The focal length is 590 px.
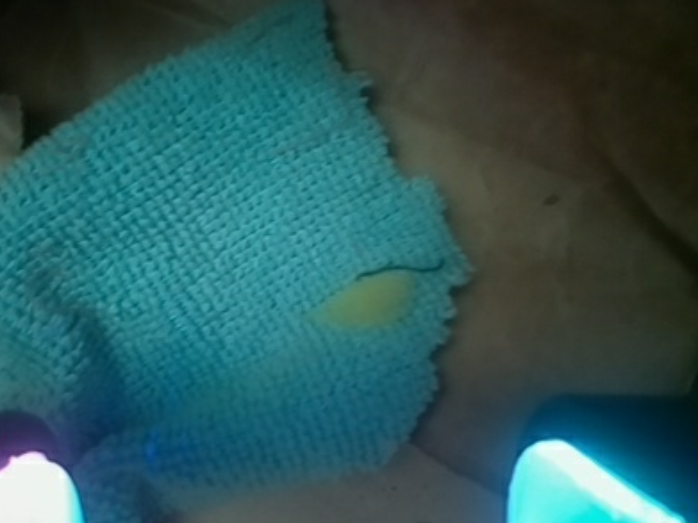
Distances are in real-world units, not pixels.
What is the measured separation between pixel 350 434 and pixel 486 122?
0.064 meters

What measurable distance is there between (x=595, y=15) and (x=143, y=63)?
0.273ft

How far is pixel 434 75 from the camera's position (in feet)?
0.378

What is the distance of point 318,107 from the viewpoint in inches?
4.04

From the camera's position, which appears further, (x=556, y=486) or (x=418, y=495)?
(x=418, y=495)

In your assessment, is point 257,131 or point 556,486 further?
point 257,131

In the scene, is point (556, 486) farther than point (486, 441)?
No

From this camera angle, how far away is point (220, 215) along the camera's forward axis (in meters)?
0.101

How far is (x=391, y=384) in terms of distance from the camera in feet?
0.333

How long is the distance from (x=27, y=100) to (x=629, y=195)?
0.115 metres

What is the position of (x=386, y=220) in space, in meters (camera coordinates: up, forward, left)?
(0.007, 0.105, -0.007)

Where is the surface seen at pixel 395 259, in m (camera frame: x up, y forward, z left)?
(0.000, 0.104, -0.008)

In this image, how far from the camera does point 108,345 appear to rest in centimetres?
10.1

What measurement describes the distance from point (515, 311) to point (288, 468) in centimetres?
5.2

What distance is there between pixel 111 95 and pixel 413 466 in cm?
8.8

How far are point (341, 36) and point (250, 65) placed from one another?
0.89 inches

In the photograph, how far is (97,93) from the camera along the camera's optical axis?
113mm

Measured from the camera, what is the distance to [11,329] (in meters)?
0.090

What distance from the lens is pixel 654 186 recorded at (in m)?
0.108

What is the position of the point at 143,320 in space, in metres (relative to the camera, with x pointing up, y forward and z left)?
(-0.010, 0.100, 0.036)

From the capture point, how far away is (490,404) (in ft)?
0.373
